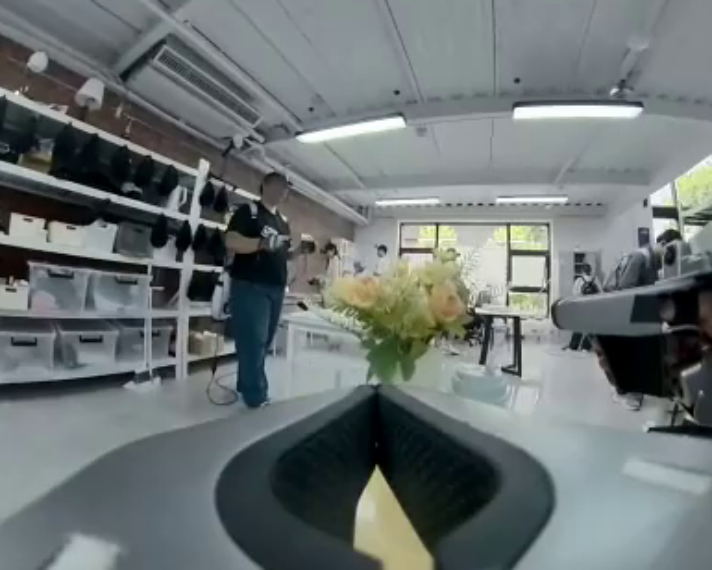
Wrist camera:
Need the farther of the person near [254, 280] and the flowers near [396, 308] from the camera.
Answer: the person
How far off is the person near [254, 280] from the flowers near [396, 308]? Round it. Don't use digits.
Answer: one hundred eighty-seven centimetres
Straight-line distance, the surface at [167, 137] to the surface at [404, 324]? Round it. Don't use digits.
Answer: three hundred thirty-nine centimetres
Depth estimate for the surface at [167, 137], please. Round it. Don't use digits.
Answer: two hundred forty-four centimetres
How far is the surface at [489, 165] from where the picture was taken? Round it. Don't use digits.
Answer: three hundred eighty-one centimetres
